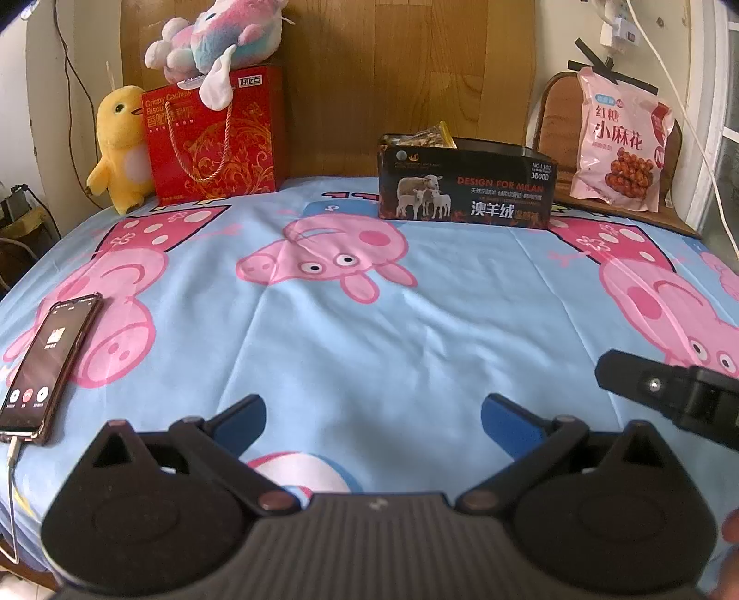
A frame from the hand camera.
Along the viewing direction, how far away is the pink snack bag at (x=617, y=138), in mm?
around 394 mm

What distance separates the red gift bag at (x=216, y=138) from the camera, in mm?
around 397 mm

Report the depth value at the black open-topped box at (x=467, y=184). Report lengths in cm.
around 33.3 cm

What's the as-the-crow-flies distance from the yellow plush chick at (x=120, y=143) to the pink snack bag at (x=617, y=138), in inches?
around 30.5 in

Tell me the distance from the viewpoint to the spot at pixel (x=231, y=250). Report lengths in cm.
around 30.8 cm

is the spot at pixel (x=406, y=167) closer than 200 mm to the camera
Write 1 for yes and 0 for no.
0

